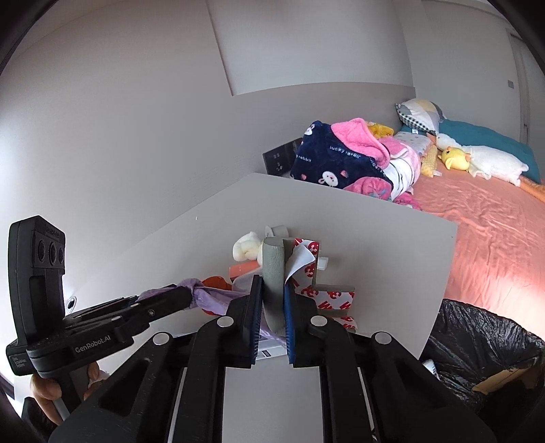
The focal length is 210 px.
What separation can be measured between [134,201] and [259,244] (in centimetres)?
30.9

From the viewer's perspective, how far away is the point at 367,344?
0.068 metres

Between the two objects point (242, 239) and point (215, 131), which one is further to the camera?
point (215, 131)

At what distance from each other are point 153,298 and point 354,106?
1039 millimetres

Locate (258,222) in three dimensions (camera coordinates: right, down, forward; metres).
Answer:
(-0.024, -0.012, 0.350)

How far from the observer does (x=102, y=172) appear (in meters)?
0.296

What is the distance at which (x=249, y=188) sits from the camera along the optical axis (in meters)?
0.474

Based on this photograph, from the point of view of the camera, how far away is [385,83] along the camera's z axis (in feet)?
3.392

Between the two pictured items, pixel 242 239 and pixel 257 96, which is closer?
pixel 242 239

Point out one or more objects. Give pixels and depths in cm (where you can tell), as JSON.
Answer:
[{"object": "black liner", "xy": [484, 344]}, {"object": "red-and-white printed backing strip", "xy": [308, 269]}, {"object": "salmon sheet", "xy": [494, 239]}, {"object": "grey foam tape roll", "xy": [273, 273], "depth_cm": 10.6}]

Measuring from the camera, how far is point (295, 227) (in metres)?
0.315

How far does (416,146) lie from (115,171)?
4.611 ft

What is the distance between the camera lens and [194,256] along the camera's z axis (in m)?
0.313

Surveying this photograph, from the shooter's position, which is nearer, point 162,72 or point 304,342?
point 304,342

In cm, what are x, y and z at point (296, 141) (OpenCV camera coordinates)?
(7.5, -27.5, 61.4)

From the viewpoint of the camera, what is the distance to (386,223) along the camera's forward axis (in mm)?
271

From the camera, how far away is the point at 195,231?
375 mm

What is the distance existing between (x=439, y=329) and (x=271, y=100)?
65.9 centimetres
